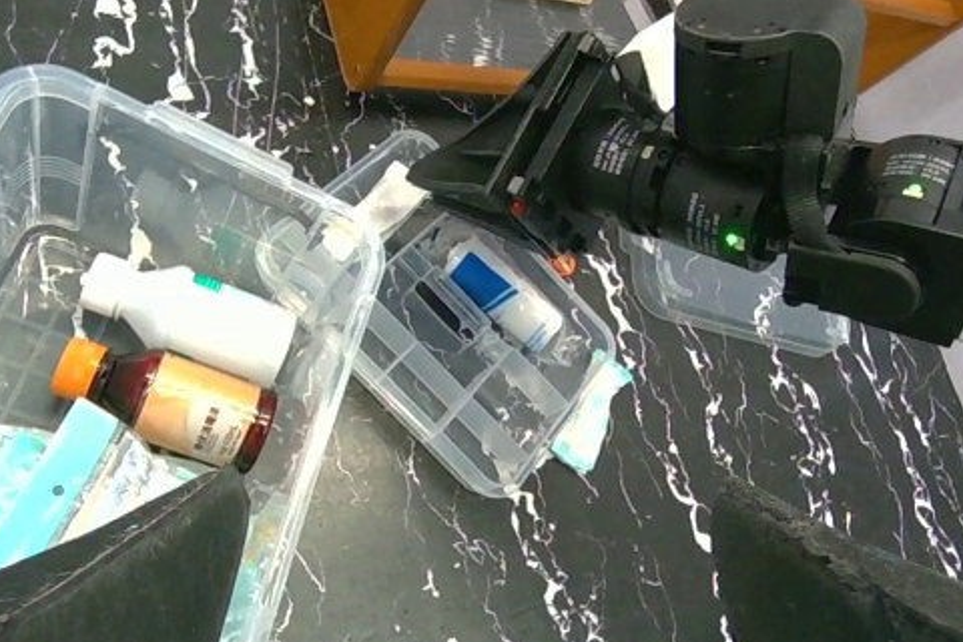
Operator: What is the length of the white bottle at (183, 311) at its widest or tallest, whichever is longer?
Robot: around 10.2 centimeters
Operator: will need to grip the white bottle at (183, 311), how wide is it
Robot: around 3.9 centimeters
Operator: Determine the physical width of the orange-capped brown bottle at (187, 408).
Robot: around 4.1 centimeters
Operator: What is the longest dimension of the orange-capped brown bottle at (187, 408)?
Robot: around 9.8 centimeters
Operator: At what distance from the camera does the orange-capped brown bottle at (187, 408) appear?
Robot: around 36.7 centimeters
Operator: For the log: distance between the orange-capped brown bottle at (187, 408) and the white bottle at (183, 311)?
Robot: around 5.0 centimeters
